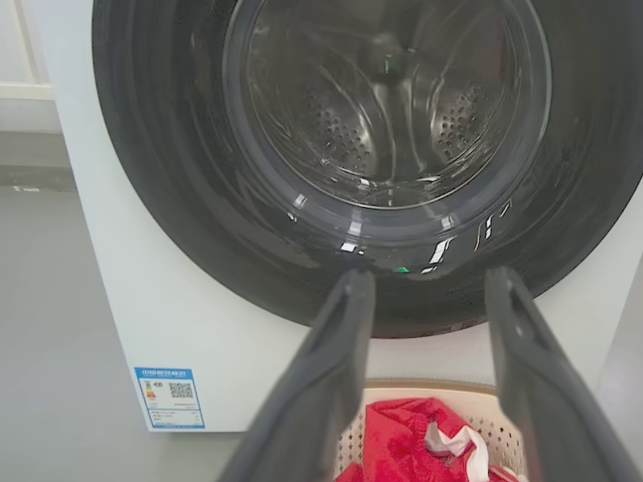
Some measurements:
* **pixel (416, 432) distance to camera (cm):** 51.6
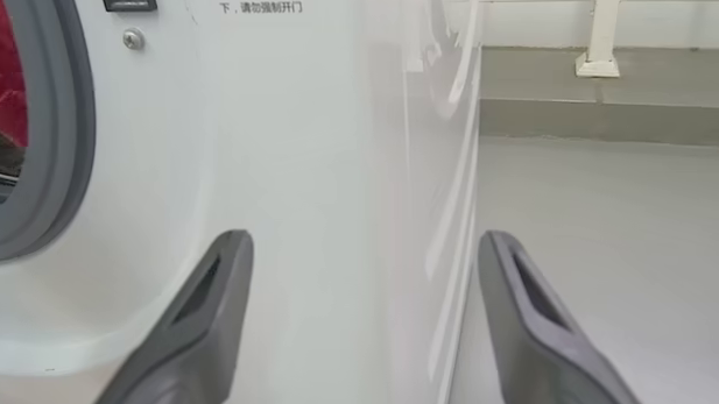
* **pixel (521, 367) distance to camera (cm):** 8.2
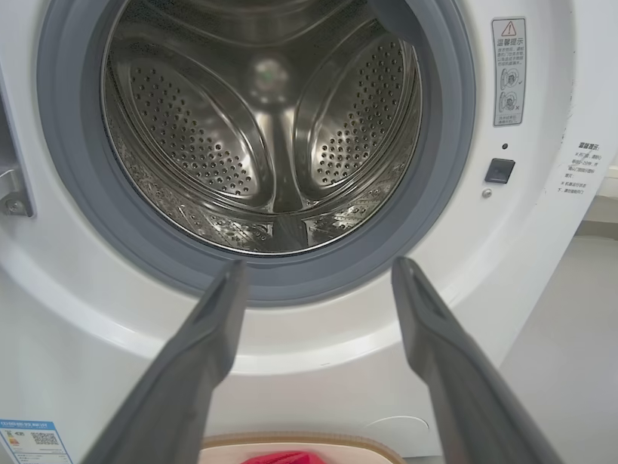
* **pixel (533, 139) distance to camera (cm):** 29.6
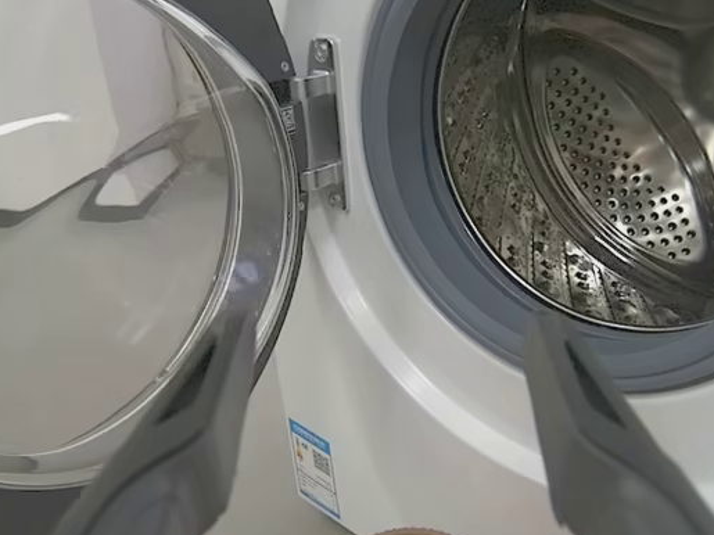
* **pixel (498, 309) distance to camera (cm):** 51.6
